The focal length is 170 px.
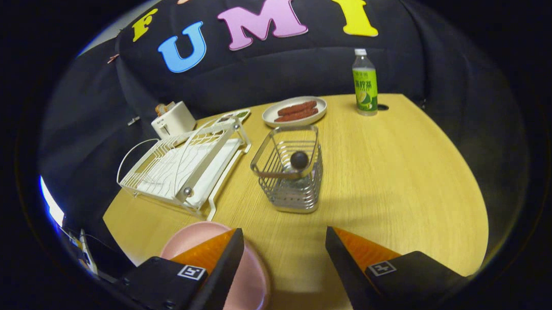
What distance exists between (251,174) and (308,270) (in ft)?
0.769

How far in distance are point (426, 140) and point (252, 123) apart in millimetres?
514

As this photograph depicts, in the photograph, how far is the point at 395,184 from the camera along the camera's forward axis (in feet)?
0.703

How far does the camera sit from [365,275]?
0.183ft

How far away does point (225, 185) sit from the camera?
334 millimetres

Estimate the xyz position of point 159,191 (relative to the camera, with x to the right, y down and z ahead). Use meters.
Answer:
(-0.331, 0.112, 0.379)

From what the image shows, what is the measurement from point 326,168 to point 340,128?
0.155 m

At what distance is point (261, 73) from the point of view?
2.092 feet

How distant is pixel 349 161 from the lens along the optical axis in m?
0.289

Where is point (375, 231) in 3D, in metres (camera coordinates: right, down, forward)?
(0.130, 0.114, 0.169)

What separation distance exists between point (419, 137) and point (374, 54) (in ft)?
1.641

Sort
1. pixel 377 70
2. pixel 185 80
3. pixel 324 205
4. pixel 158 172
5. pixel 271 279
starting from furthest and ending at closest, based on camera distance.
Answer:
1. pixel 185 80
2. pixel 377 70
3. pixel 158 172
4. pixel 324 205
5. pixel 271 279

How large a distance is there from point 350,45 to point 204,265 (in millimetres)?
794

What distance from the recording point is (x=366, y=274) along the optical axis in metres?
0.056

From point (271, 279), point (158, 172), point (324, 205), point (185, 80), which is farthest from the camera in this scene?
point (185, 80)

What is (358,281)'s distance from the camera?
5.5cm

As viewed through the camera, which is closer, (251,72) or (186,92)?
(251,72)

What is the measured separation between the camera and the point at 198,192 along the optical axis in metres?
0.324

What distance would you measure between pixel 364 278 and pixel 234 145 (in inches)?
16.14

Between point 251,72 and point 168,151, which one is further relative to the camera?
point 251,72

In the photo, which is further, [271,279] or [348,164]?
[348,164]

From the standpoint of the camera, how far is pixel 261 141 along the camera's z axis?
437 mm

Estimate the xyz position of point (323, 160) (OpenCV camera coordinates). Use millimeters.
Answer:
(90, 12, 311)
